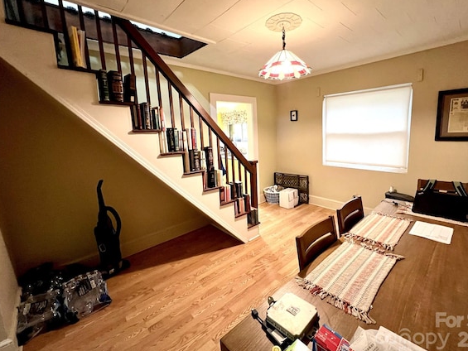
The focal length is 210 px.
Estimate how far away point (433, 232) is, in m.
1.30
